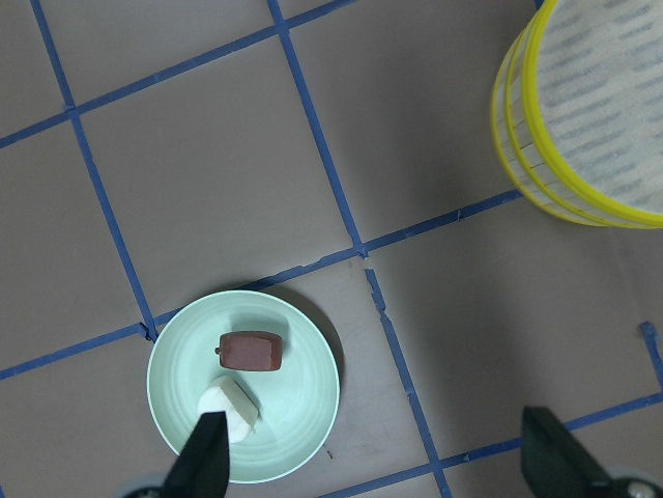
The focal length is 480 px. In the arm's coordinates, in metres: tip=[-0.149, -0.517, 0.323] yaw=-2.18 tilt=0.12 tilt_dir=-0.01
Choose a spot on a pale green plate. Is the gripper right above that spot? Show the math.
Pale green plate: at (295, 398)
Going straight down, the gripper lands at: (371, 301)
Gap right in the picture ≈ -0.081 m
Gap up in the picture ≈ -0.100 m
Picture right, in the arm's axes = (cos(yaw), sin(yaw)) = (cos(-2.18), sin(-2.18)) = (-0.572, -0.820)
Picture up, in the arm's axes = (-sin(yaw), cos(yaw)) = (0.820, -0.572)
Move = gap right · picture right + gap up · picture up = -0.081 · (-0.572, -0.820) + (-0.100) · (0.820, -0.572) = (-0.036, 0.124) m
Target = tip + move = (-0.149, -0.517) + (-0.036, 0.124) = (-0.185, -0.393) m
Distance to move = √((-0.036)² + 0.124²) = 0.129 m
Lined up (within 0.02 m)? 0.129 ≥ 0.02, so no
